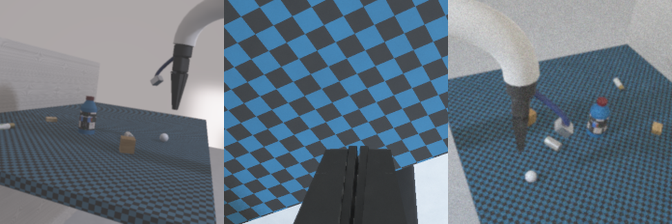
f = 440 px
What's the depth to the spot at pixel (300, 145) (cm)? Round it.
~30 cm
What's the depth to the spot at pixel (410, 28) (cm)? Round it.
~23 cm
What's the depth to the spot at pixel (268, 4) (cm)? Round it.
~23 cm
What's the depth to the spot at pixel (442, 220) (cm)? Round it.
~180 cm
What's the depth to the spot at pixel (264, 145) (cm)? Round it.
~30 cm
What's the depth to the spot at pixel (248, 81) (cm)? Round it.
~26 cm
